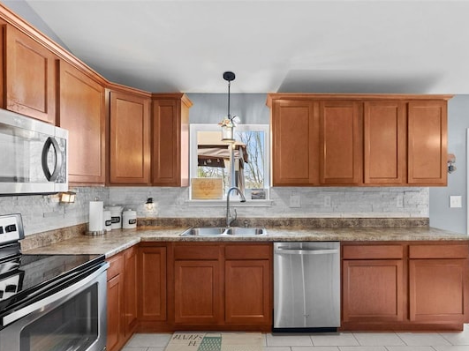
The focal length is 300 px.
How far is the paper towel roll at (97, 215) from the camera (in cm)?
279.1
